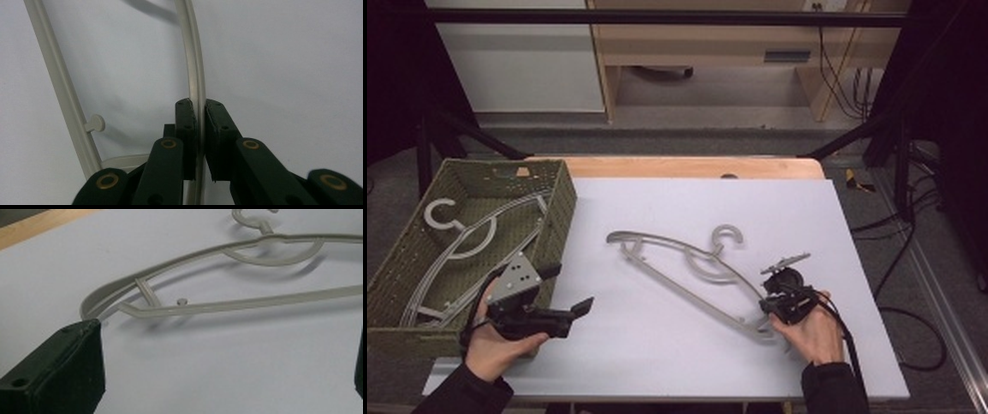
From where the picture was taken, the spot at (x=207, y=297) is about 12.9 inches away.
From where the picture was taken, the spot at (x=298, y=274) is about 13.6 inches away.
From where the picture was taken, the spot at (x=272, y=374) is about 10.2 inches away.
From where the picture was taken, the spot at (x=121, y=413) is about 9.6 inches away.
From where the picture was taken, the spot at (x=281, y=362) is about 10.5 inches away.
From where the picture was taken, the spot at (x=65, y=403) is about 3.0 inches away.
